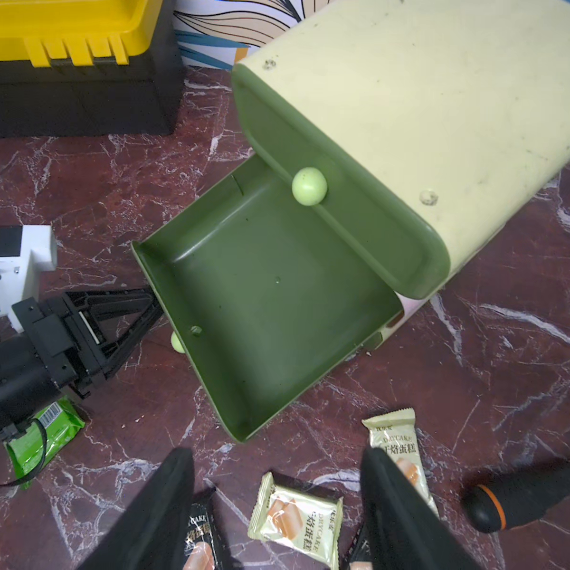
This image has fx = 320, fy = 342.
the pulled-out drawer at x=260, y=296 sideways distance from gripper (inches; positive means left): 0.7
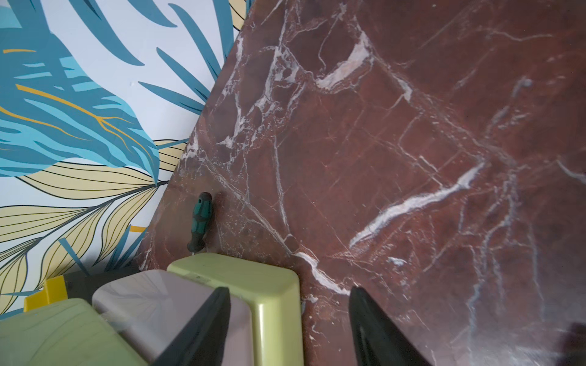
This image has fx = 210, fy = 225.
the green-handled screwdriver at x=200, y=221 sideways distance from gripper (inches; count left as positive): 5.7
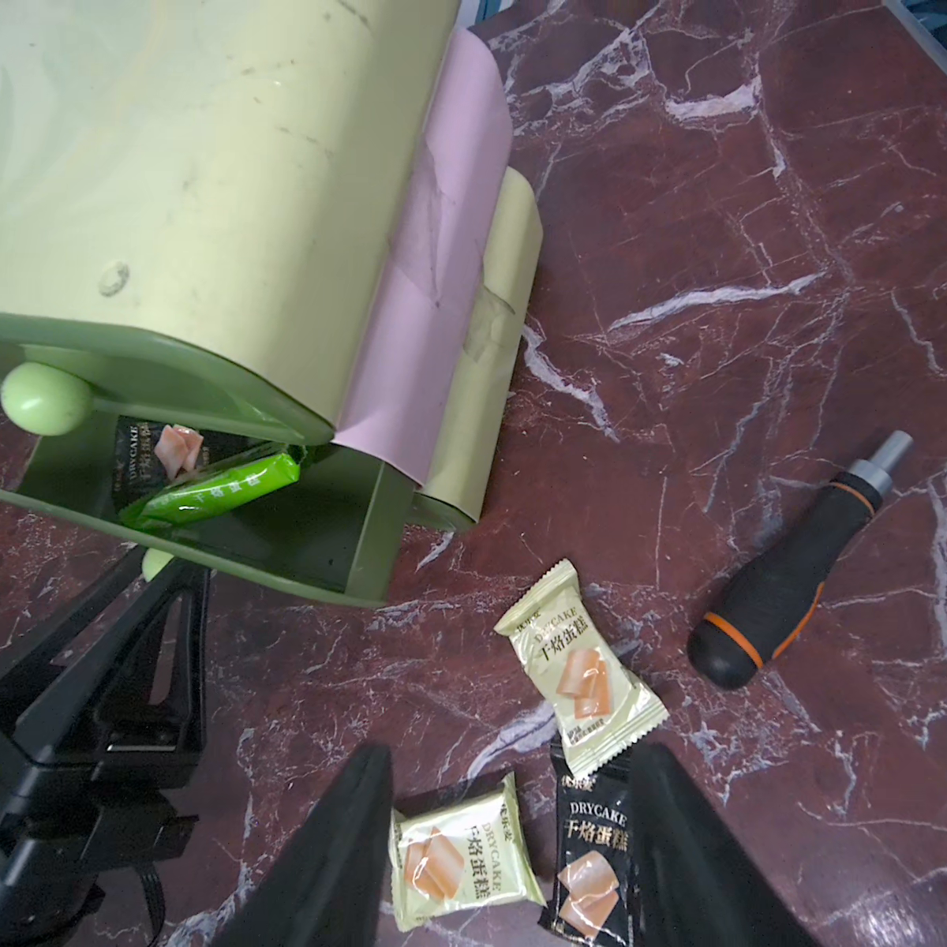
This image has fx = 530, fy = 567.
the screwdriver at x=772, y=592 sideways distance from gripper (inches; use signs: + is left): -4.8
